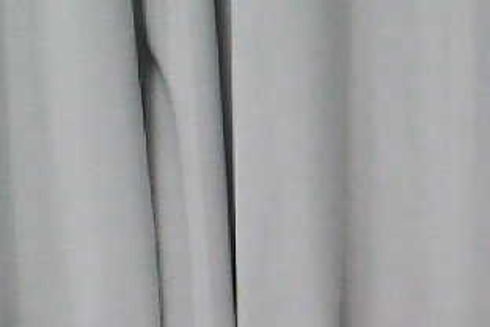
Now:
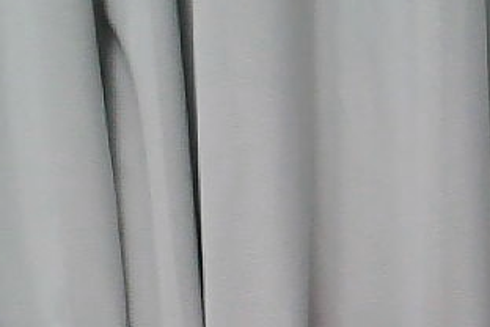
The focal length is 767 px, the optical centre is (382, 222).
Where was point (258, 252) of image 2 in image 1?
[290, 272]
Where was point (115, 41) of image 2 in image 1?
[156, 68]
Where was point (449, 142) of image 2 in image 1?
[481, 166]
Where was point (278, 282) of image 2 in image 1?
[310, 302]
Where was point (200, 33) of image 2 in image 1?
[236, 58]
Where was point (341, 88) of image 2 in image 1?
[374, 112]
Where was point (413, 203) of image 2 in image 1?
[444, 226]
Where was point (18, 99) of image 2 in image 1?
[60, 121]
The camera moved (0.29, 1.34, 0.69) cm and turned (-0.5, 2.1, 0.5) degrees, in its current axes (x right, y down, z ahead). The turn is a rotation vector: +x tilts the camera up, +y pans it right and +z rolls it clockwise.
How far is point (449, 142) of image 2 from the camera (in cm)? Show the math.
Same point in image 1: (481, 166)
Lens distortion: small
Without the rotation = (481, 166) rotated by (0.5, -2.1, -0.5) degrees = (452, 159)
Shift in y = 159 - 142 = 17 px
Pixels from centre = 159 - 222 = -63 px
Depth = (focal length * move down - pixels from centre * move ahead) / shift = (767 * 1.34 - (-63) * 0.69) / 17 = (1027.78 - (-43.47)) / 17 = 1071.25 / 17 = 63.0 cm
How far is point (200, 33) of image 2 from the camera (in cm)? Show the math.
Same point in image 1: (236, 58)
Lens distortion: small
Without the rotation = (236, 58) rotated by (0.5, -2.1, -0.5) degrees = (205, 51)
Shift in y = 51 - 33 = 18 px
Pixels from centre = 51 - 222 = -171 px
Depth = (focal length * move down - pixels from centre * move ahead) / shift = (767 * 1.34 - (-171) * 0.69) / 18 = (1027.78 - (-117.99)) / 18 = 1145.77 / 18 = 63.7 cm
